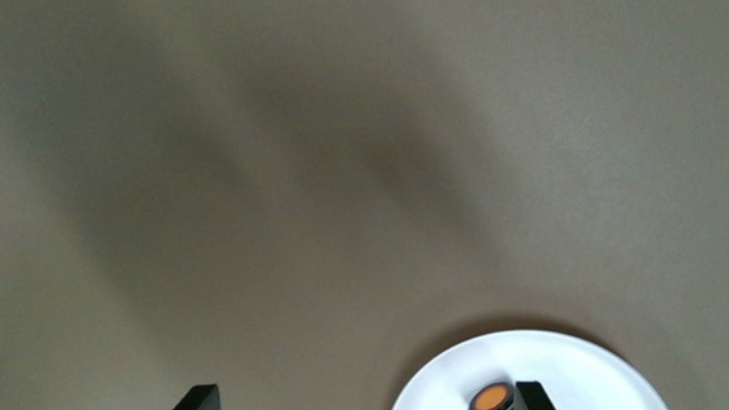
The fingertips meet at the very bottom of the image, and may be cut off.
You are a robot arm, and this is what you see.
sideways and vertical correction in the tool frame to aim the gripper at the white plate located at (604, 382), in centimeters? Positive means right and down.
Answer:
(+13.9, +6.4)
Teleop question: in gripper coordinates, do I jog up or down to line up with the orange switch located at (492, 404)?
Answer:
down
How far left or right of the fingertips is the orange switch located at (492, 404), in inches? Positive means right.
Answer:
+2.7
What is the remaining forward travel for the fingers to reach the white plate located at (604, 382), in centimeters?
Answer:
13.6
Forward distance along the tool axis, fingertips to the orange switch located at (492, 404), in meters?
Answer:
0.132
